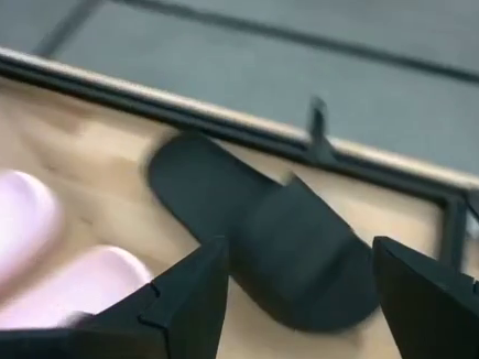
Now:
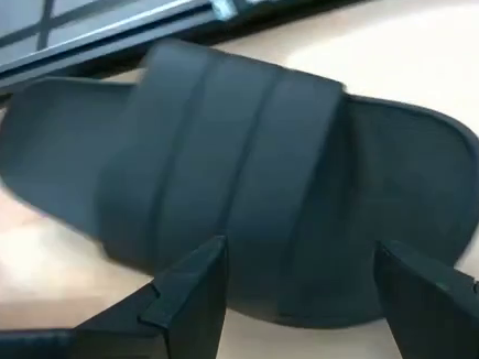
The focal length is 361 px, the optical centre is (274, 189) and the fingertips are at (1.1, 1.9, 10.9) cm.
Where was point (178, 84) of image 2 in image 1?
[295, 200]
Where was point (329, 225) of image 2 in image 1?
[325, 286]
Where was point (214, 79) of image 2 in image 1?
[307, 205]
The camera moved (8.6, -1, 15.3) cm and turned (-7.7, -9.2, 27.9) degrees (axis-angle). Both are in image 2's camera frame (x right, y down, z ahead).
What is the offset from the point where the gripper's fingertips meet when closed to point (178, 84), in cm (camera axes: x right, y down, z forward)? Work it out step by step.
In image 1: (295, 200)
Lens distortion: small
Corrected for the turn = (295, 200) rotated by (7.7, 9.2, -27.9) degrees = (343, 127)
Parallax in x = 343 - 178 = 165 px
Pixels from centre = 343 - 274 = 69 px
Depth = (focal length * move right - pixels from centre * move ahead) / parallax = (361 * 8.6 - 69 * 15.3) / 165 = (3104.6 - 1055.7) / 165 = 2048.9 / 165 = 12.4 cm
Right of the camera = (x - centre x) * depth / focal length = (178 - 274) * 12.4 / 361 = -3.3 cm
Down from the camera = (y - centre y) * depth / focal length = (84 - 189) * 12.4 / 361 = -3.6 cm
From the fingertips = (right, down, depth) - fingertips = (-3.3, -3.6, 12.4) - (1.1, 1.9, 10.9) = (-4.4, -5.5, 1.5) cm
If I closed now, would that point be between the fingertips? no
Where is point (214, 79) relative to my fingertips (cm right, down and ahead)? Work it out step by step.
In image 1: (307, 205)
Lens distortion: small
Corrected for the turn = (307, 205) rotated by (7.7, 9.2, -27.9) degrees = (357, 126)
Parallax in x = 357 - 214 = 143 px
Pixels from centre = 357 - 274 = 83 px
Depth = (focal length * move right - pixels from centre * move ahead) / parallax = (361 * 8.6 - 83 * 15.3) / 143 = (3104.6 - 1269.9) / 143 = 1834.7 / 143 = 12.8 cm
Right of the camera = (x - centre x) * depth / focal length = (214 - 274) * 12.8 / 361 = -2.1 cm
Down from the camera = (y - centre y) * depth / focal length = (79 - 189) * 12.8 / 361 = -3.9 cm
From the fingertips = (right, down, depth) - fingertips = (-2.1, -3.9, 12.8) - (1.1, 1.9, 10.9) = (-3.2, -5.8, 1.9) cm
If I closed now, would that point be between the fingertips? no
